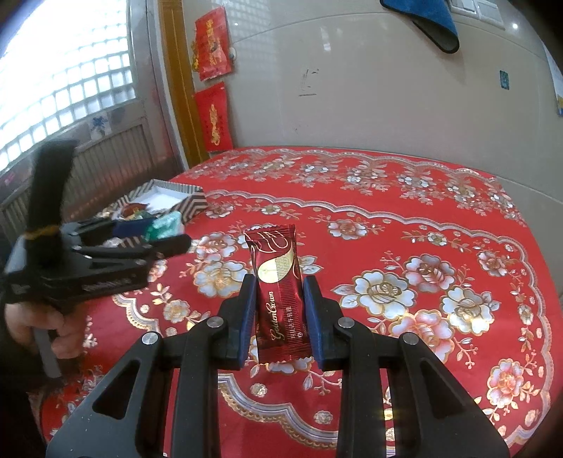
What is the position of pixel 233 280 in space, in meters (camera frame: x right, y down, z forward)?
(-0.047, 0.051, 0.214)

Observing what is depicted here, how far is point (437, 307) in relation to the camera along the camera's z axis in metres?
0.144

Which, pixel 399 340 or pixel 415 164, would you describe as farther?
pixel 415 164

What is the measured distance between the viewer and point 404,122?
0.422m

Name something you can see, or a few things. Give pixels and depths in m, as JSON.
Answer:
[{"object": "striped box", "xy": [191, 204], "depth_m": 0.325}, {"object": "green packet", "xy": [165, 223], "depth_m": 0.187}]

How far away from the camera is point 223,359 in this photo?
0.064 meters

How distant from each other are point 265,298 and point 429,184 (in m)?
0.373

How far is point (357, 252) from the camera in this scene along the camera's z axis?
221 millimetres

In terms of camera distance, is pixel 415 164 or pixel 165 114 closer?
pixel 415 164

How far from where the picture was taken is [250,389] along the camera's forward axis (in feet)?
0.399

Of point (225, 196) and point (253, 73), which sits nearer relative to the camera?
point (225, 196)

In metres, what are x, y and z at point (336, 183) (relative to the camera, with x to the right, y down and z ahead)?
(0.100, -0.081, 0.365)

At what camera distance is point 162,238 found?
16.0 centimetres

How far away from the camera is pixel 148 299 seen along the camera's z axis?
20.1 centimetres

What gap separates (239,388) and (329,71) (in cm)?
63.3

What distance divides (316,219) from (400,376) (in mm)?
239

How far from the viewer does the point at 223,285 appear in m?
0.210

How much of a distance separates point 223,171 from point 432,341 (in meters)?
0.521
